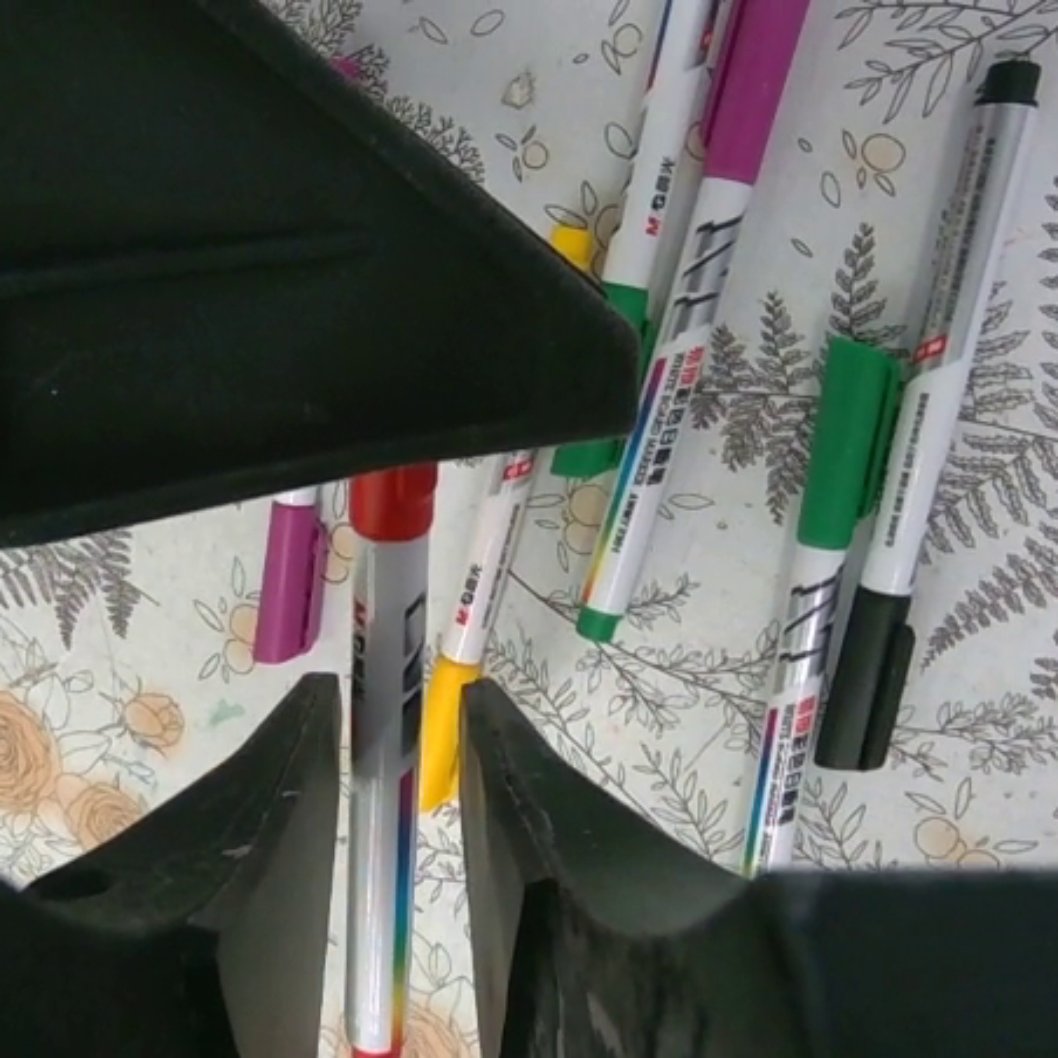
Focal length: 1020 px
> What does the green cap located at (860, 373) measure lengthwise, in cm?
4.0 centimeters
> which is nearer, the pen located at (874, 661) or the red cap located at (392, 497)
the red cap
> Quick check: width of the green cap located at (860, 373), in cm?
1.6 centimeters
